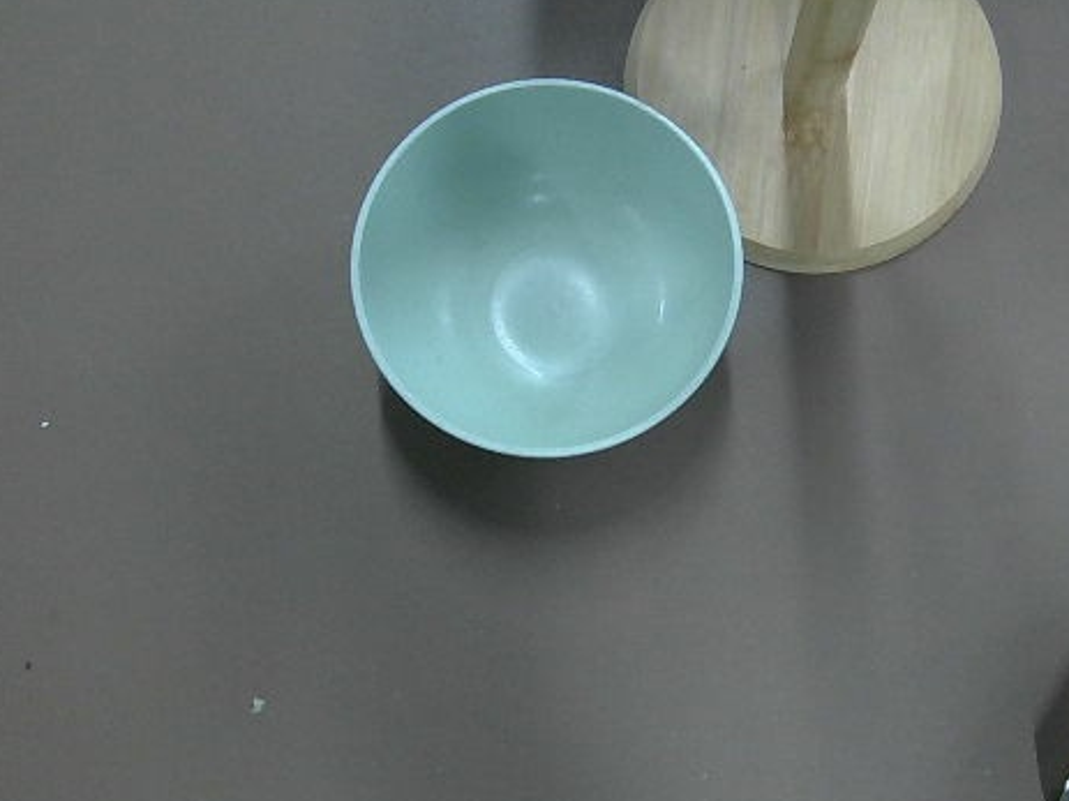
Seen from the wrist camera, is moving the green bowl at (x=548, y=241) toward the wooden stand at (x=820, y=49) a move to the right or to the left?
A) left
B) right
B
In the frame, which way do you look from the wooden stand at (x=820, y=49) to find the green bowl at (x=548, y=241): down or up?
A) down
B) up
A
I'm curious, is the green bowl at (x=548, y=241) wider than 30 cm?
A) No
B) Yes
A
